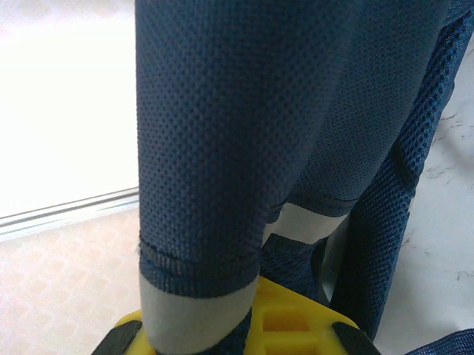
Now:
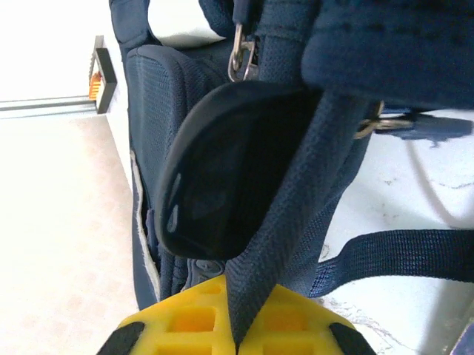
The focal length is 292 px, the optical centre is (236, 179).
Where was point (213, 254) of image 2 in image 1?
moved
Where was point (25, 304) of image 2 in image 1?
out of view
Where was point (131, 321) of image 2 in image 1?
on the gripper
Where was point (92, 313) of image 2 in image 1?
out of view
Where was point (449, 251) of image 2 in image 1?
out of view
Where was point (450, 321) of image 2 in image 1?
out of view
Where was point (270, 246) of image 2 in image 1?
moved
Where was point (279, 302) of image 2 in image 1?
on the gripper
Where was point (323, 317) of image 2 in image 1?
on the gripper
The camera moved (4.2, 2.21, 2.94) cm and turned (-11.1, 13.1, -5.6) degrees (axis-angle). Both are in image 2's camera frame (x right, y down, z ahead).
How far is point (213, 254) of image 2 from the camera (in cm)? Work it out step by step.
Match in image 1: it moved, so can't triangulate
Depth by eye ≈ 6.7 cm
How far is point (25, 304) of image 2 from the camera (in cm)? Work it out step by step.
Match in image 1: out of view, so can't triangulate
Depth by eye ≈ 52.7 cm
